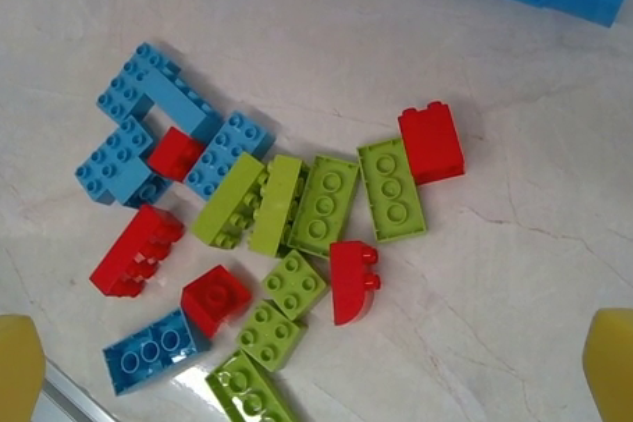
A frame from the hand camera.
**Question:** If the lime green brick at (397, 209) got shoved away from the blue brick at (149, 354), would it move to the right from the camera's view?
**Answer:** yes

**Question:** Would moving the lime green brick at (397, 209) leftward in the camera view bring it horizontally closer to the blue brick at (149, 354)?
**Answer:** yes

